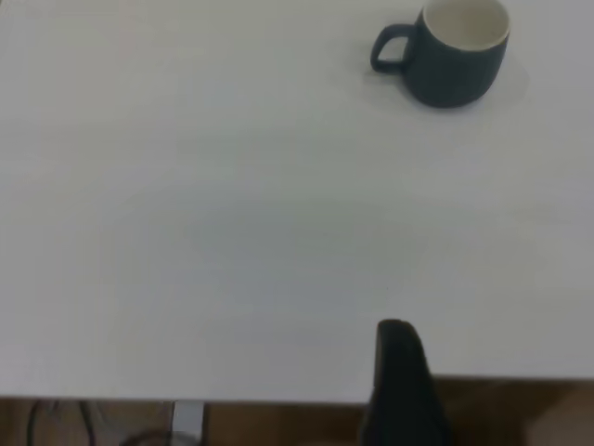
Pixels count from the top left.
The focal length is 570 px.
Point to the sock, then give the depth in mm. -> not in this picture
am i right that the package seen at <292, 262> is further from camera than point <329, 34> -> not in the image
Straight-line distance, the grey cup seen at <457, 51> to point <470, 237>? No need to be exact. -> 163 mm
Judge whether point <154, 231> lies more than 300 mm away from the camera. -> yes
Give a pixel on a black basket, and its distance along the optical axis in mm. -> not visible
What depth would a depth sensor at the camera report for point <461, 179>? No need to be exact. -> 538 mm
